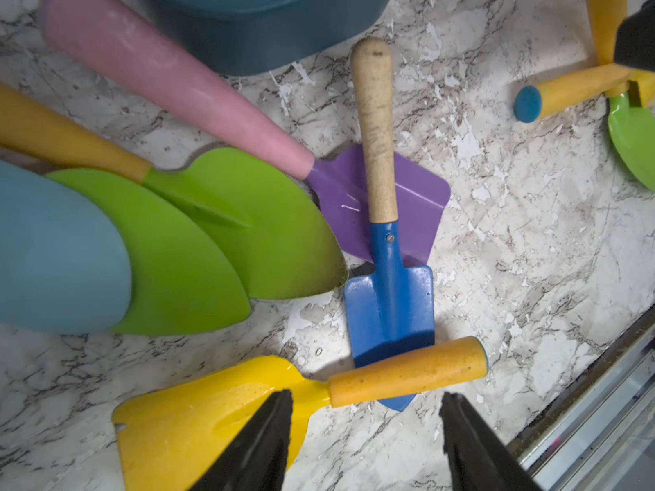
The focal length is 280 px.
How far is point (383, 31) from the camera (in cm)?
19.1
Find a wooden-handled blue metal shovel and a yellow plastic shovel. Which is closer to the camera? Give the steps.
Wooden-handled blue metal shovel: pixel (388, 306), depth: about 17.8 cm
Yellow plastic shovel: pixel (190, 420), depth: about 14.4 cm
Comparison: 14.4 < 17.8
Answer: yellow plastic shovel
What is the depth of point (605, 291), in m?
0.263
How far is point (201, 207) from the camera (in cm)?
14.7
